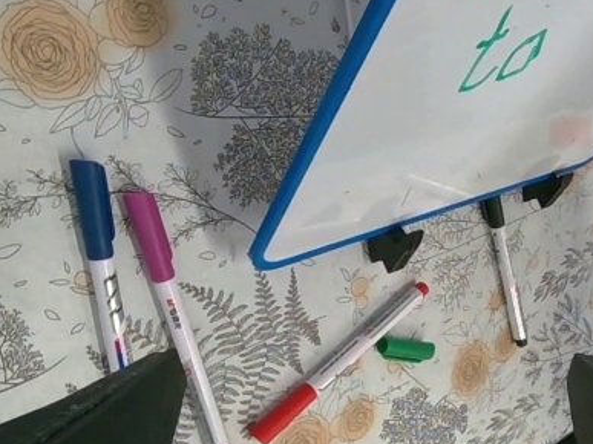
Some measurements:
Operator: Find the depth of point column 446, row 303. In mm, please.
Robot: I'd estimate 429 mm.
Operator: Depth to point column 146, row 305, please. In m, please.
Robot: I'd say 0.310 m.
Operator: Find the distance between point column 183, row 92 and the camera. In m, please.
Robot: Roughly 0.313 m from the viewpoint.
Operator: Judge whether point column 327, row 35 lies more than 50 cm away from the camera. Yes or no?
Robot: no
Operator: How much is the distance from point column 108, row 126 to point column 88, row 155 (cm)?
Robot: ~1.5 cm
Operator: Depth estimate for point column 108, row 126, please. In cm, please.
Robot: Roughly 29.5 cm from the viewpoint.
